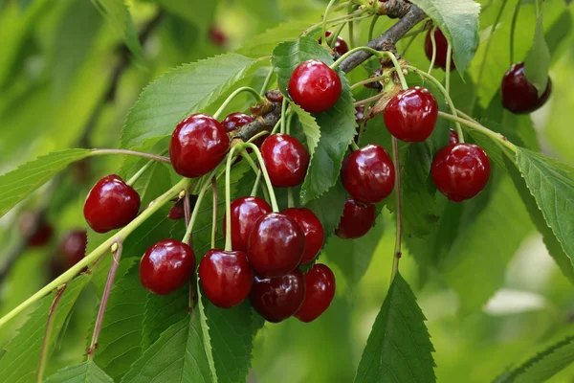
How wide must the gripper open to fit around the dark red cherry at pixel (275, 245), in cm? 2.2 centimeters
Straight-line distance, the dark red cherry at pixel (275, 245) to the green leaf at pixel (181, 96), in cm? 11.0 centimeters
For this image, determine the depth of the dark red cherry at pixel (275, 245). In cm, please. 35.2 centimeters
